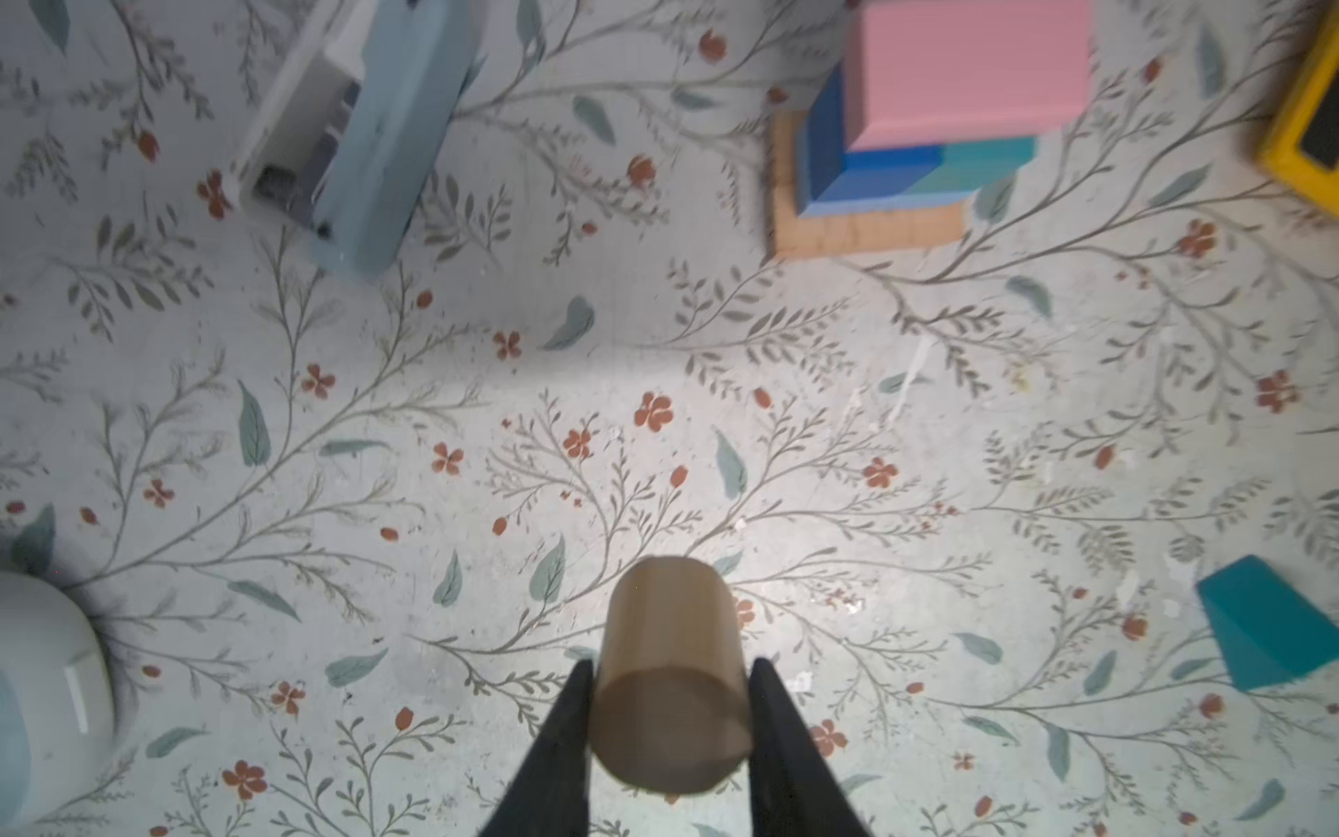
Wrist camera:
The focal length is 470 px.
If the pink block located at (959, 71) were moved to exactly where the tan cylinder located at (671, 727) is, would it look bigger in the photo? Yes
Suppose a toy car drives from the pink block located at (959, 71) straight to the photo's left side. Does it have to cross the middle of the photo? Yes
Compared with the tan cylinder located at (671, 727), does the pink block located at (959, 71) need the focus ring turned more toward infinity? Yes
Would the claim 'the pink block located at (959, 71) sits to the left of the tan cylinder located at (671, 727) from the camera's view' be a mistake? Yes
